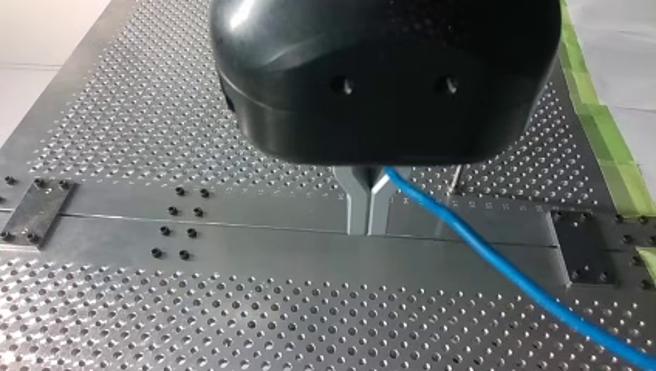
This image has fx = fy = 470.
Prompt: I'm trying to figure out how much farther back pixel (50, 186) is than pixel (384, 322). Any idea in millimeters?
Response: 102 mm

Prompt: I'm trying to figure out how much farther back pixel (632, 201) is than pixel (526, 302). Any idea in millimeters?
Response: 91 mm

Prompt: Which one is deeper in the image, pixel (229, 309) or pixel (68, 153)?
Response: pixel (68, 153)

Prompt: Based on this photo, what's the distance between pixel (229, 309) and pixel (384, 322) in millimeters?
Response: 156 mm

